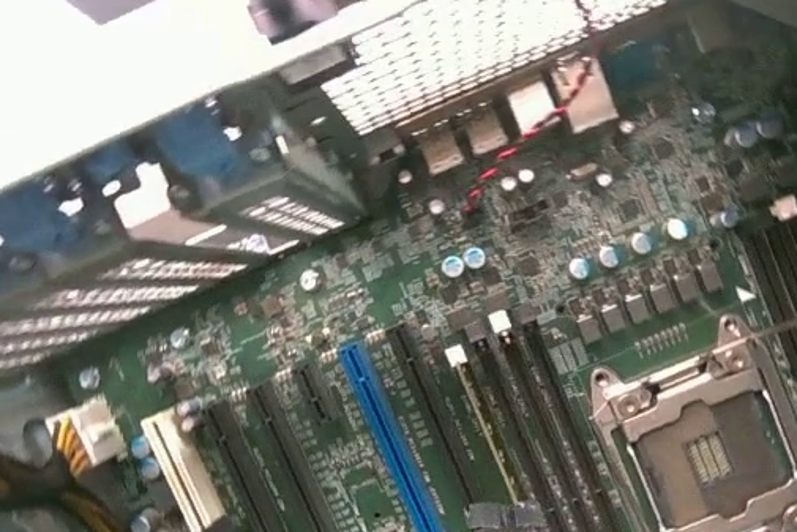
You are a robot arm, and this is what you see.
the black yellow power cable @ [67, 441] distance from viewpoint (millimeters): 226
